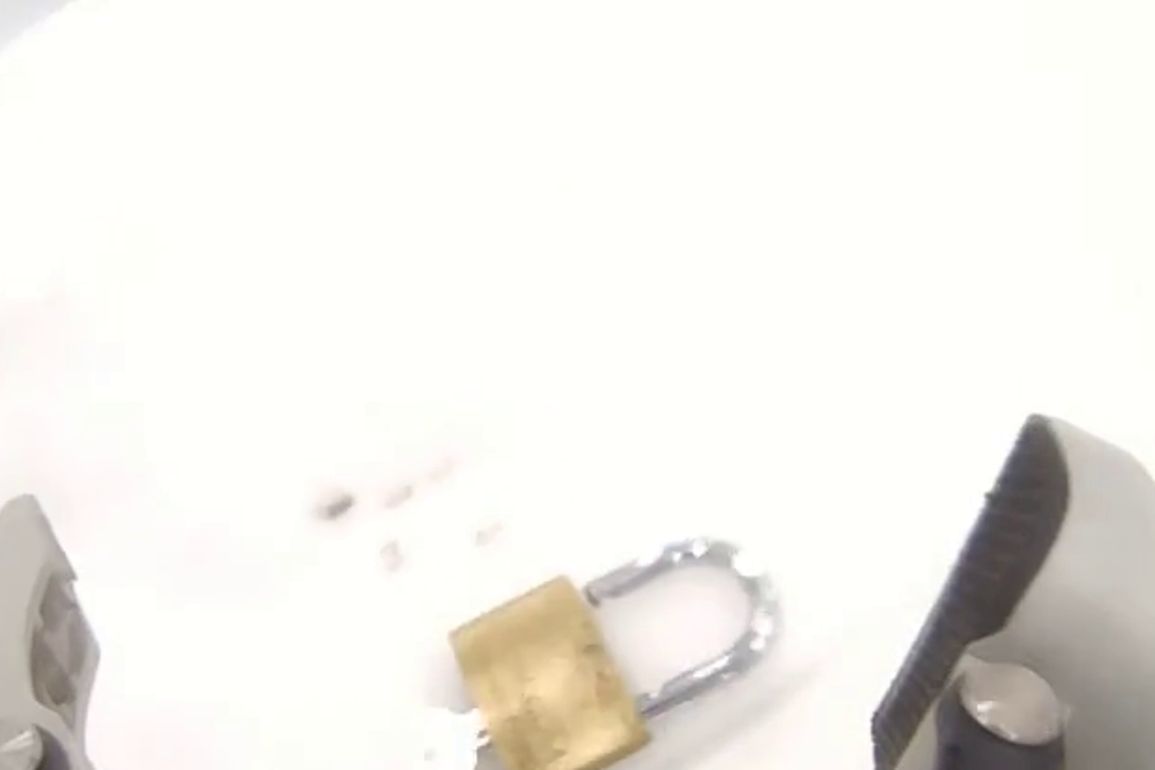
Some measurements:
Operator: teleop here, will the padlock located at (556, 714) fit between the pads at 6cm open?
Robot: Yep
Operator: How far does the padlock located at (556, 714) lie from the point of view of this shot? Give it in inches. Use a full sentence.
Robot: The range from the camera to the padlock located at (556, 714) is 8.2in.
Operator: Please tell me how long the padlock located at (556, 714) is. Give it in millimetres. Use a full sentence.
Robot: Measured end to end, the padlock located at (556, 714) is approximately 98mm.
